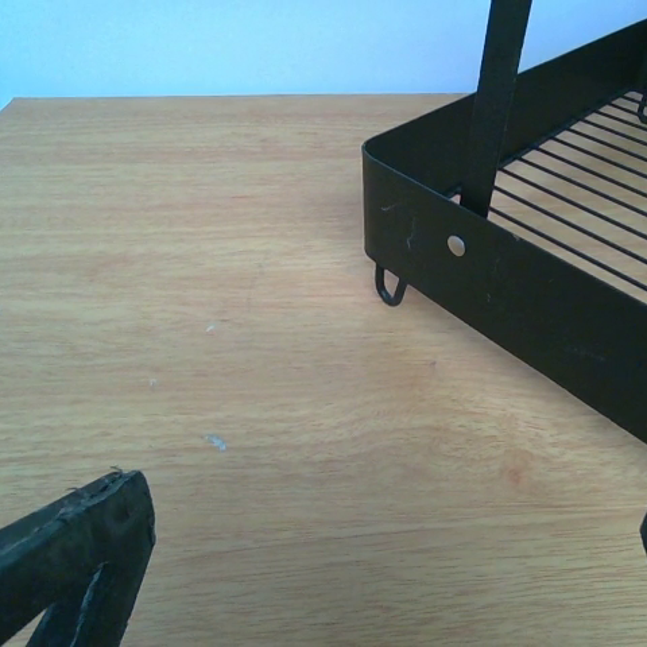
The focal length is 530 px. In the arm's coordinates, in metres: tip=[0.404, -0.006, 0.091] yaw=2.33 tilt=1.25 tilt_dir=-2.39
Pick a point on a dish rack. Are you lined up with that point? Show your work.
Dish rack: at (616, 209)
Going straight down, the gripper lands at: (389, 640)
Gap right in the picture ≈ 0.128 m
Gap up in the picture ≈ 0.226 m
Picture right, in the arm's axes = (cos(yaw), sin(yaw)) = (cos(2.33), sin(2.33)) = (-0.688, 0.725)
Picture up, in the arm's axes = (-sin(yaw), cos(yaw)) = (-0.725, -0.688)
Move = gap right * picture right + gap up * picture up = 0.128 * (-0.688, 0.725) + 0.226 * (-0.725, -0.688) = (-0.252, -0.063) m
Goal = tip + move = (0.404, -0.006) + (-0.252, -0.063) = (0.152, -0.069) m
Distance to move = sqrt((-0.252)^2 + (-0.063)^2) = 0.260 m
Lined up (within 0.02 m)? 0.260 >= 0.02, so no
